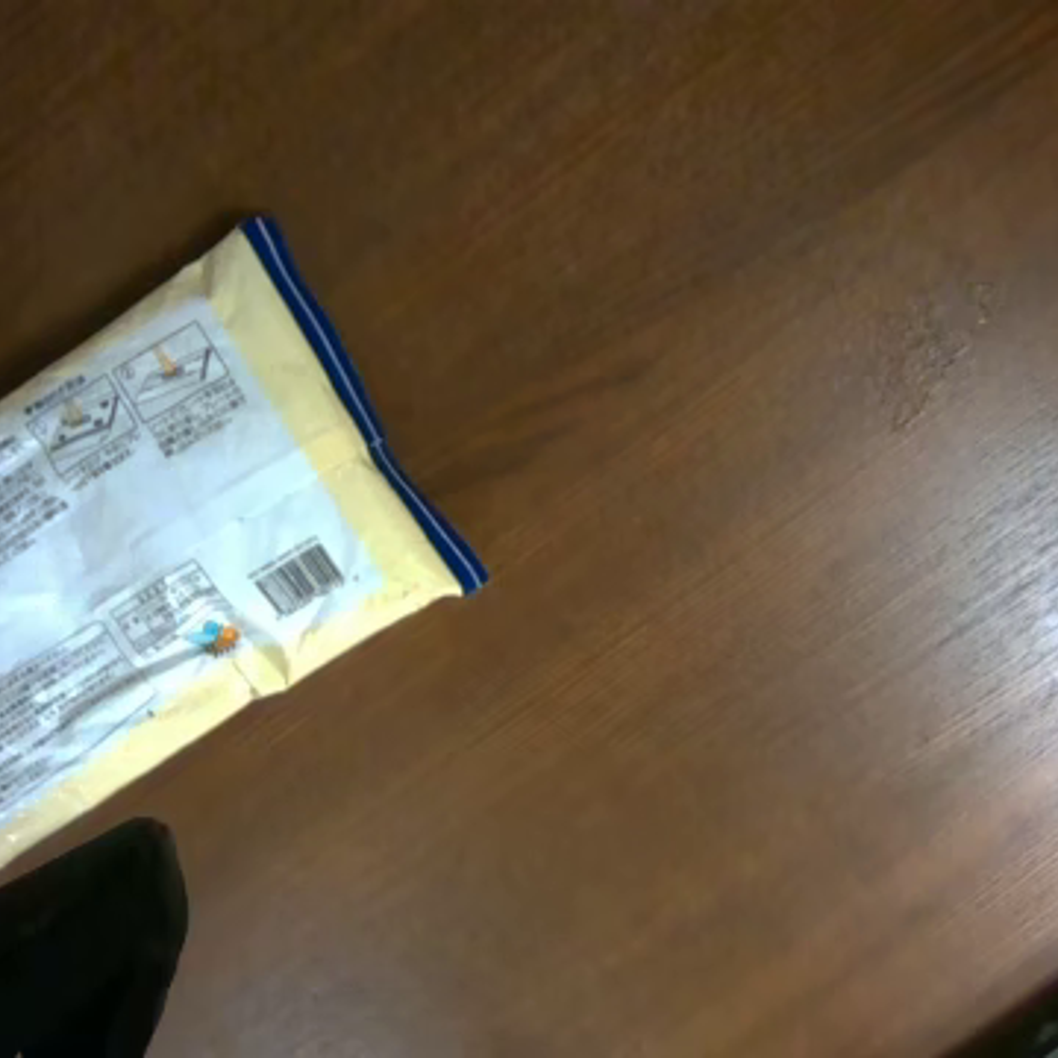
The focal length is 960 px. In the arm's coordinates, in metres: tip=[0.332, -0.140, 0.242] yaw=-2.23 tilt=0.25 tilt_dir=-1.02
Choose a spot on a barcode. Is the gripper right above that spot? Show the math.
Barcode: at (304, 577)
Spot straight below the gripper: (578, 490)
Offset right in the picture ≈ -0.090 m
Offset up in the picture ≈ -0.022 m
Picture right, in the arm's axes = (cos(yaw), sin(yaw)) = (cos(-2.23), sin(-2.23)) = (-0.612, -0.790)
Picture up, in the arm's axes = (-sin(yaw), cos(yaw)) = (0.790, -0.612)
Move = offset right · picture right + offset up · picture up = -0.090 · (-0.612, -0.790) + (-0.022) · (0.790, -0.612) = (0.038, 0.085) m
New position = tip + move = (0.332, -0.140) + (0.038, 0.085) = (0.370, -0.055) m
Distance to move = √(0.038² + 0.085²) = 0.093 m
Lined up (within 0.02 m)? 0.093 ≥ 0.02, so no
